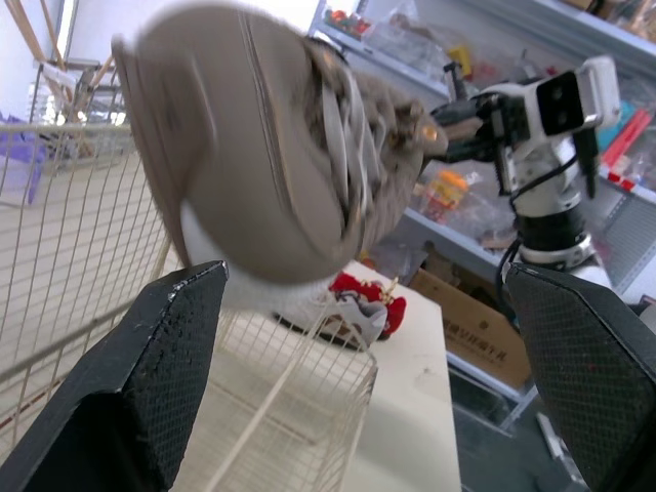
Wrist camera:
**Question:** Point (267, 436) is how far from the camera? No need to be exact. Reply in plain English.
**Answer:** 374 mm.

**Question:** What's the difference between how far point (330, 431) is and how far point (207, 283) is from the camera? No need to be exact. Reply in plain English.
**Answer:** It's 328 mm deeper.

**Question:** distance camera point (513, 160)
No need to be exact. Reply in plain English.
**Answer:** Around 318 mm.

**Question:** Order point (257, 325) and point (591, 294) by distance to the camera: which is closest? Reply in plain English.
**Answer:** Looks like point (591, 294).

